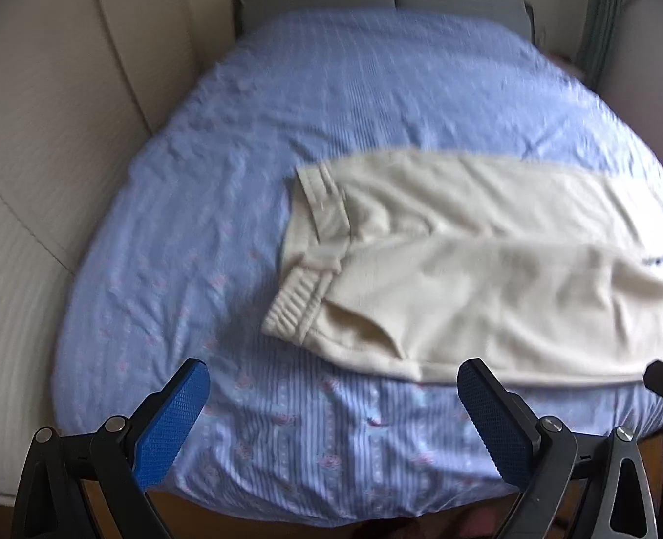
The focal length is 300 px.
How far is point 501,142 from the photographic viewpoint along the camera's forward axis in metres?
0.503

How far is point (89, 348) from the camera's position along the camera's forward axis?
34.3 cm

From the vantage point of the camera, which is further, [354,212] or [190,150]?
[190,150]

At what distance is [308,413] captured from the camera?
0.960 ft

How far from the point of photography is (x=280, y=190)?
1.532 ft

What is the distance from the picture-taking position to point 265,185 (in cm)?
47.6

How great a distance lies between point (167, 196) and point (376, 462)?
54.7 cm

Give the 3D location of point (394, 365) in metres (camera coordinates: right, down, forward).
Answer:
(0.066, 0.101, 0.299)

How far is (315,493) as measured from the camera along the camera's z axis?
0.262 metres

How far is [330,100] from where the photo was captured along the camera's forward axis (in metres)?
0.624

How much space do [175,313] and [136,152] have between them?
133.3 centimetres

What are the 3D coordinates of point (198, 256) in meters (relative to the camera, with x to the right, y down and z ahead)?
(-0.198, -0.020, 0.414)

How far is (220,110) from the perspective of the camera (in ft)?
2.187

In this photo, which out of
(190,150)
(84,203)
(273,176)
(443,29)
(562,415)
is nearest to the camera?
(562,415)

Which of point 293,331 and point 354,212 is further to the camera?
point 354,212

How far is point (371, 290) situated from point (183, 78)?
6.784ft

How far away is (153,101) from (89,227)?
84.6 centimetres

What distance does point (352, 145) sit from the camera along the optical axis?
0.513 metres

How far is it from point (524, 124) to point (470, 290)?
1.717 ft

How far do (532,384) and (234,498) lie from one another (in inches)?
15.06

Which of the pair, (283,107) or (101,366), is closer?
(101,366)

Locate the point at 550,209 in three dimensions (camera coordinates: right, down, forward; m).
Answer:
(0.371, -0.104, 0.401)

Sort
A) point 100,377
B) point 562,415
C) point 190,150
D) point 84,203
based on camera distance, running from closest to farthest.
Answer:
1. point 562,415
2. point 100,377
3. point 190,150
4. point 84,203
